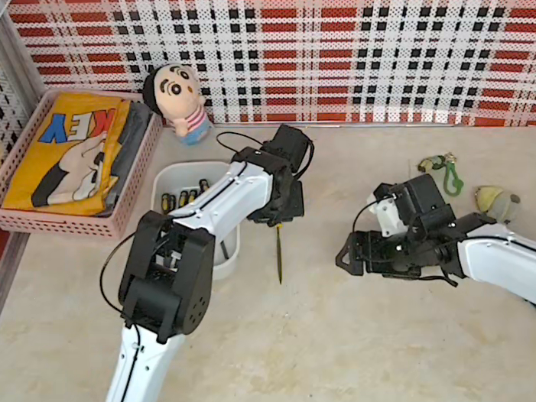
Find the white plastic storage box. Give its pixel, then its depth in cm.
(170, 176), 107.9 cm
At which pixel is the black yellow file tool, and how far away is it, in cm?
(277, 240), 104.7 cm
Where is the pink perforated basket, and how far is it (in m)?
(64, 161), 1.086 m
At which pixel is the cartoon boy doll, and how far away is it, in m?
(170, 90), 1.103 m
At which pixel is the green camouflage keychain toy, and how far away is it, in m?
(426, 164), 1.155 m
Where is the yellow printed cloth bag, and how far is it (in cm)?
(73, 156), 109.1 cm
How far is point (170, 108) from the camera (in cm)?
110.8
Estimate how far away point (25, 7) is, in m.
1.05
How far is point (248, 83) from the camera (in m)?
1.22
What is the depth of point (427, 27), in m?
1.10
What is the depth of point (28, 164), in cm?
109.3
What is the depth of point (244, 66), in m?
1.18
